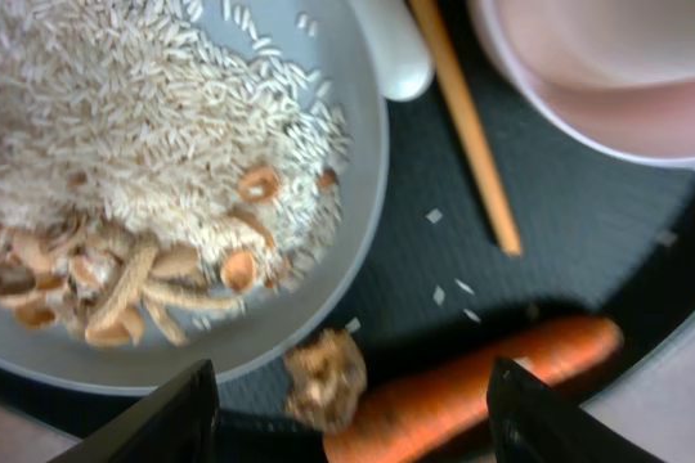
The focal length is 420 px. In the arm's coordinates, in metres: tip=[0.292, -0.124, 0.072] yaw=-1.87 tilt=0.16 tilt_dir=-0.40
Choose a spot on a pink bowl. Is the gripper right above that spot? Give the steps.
Pink bowl: at (687, 124)
Spot straight below the gripper: (351, 268)
Error right in the picture ≈ 0.098 m
Error up in the picture ≈ 0.055 m
Picture right, in the arm's axes = (cos(yaw), sin(yaw)) = (cos(-1.87), sin(-1.87)) = (-0.295, -0.956)
Picture up, in the arm's axes = (-sin(yaw), cos(yaw)) = (0.956, -0.295)
Move = error right × picture right + error up × picture up = 0.098 × (-0.295, -0.956) + 0.055 × (0.956, -0.295) = (0.024, -0.110) m
New position = tip + move = (0.292, -0.124) + (0.024, -0.110) = (0.316, -0.234) m
Distance to move = √(0.024² + (-0.110)²) = 0.113 m
Lined up (within 0.02 m)? 0.113 ≥ 0.02, so no
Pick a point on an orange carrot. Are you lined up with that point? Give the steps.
Orange carrot: at (425, 407)
Spot straight below the gripper: (351, 268)
Error right in the picture ≈ 0.030 m
Error up in the picture ≈ -0.057 m
Picture right, in the arm's axes = (cos(yaw), sin(yaw)) = (cos(-1.87), sin(-1.87)) = (-0.295, -0.956)
Picture up, in the arm's axes = (-sin(yaw), cos(yaw)) = (0.956, -0.295)
Move = error right × picture right + error up × picture up = 0.030 × (-0.295, -0.956) + (-0.057) × (0.956, -0.295) = (-0.063, -0.012) m
New position = tip + move = (0.292, -0.124) + (-0.063, -0.012) = (0.229, -0.136) m
Distance to move = √((-0.063)² + (-0.012)²) = 0.064 m
Lined up (within 0.02 m)? 0.064 ≥ 0.02, so no
